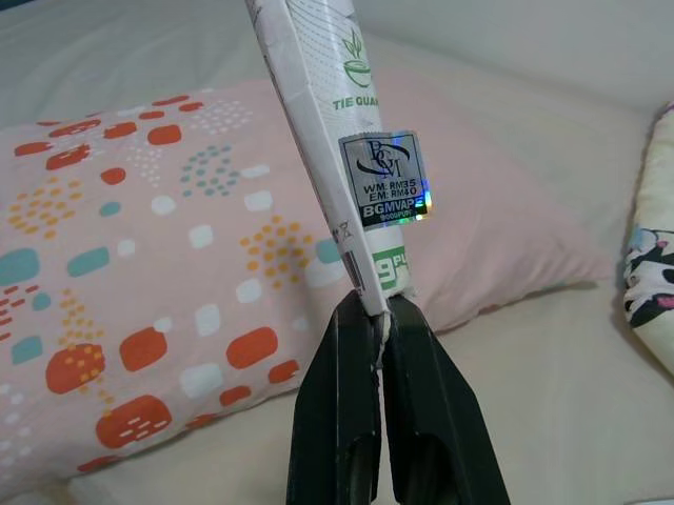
Report the depth value at the tea packet at <343, 158>.
approximately 9.7 cm
Find the distance between the spot at <360, 189> and the camera.
approximately 9.7 cm
What distance is the spot at <271, 270> from the camera at?
approximately 32.5 cm
What's the camera's distance to the spot at <126, 354>?
approximately 28.9 cm
Estimate the distance that separates the spot at <667, 174> and the tea packet at <343, 158>.
approximately 60.0 cm
How far into the scene is the spot at <645, 187>, counting from the camera?
approximately 52.3 cm
Given 34 cm, is the spot at <667, 174> nearer the camera than that?
no
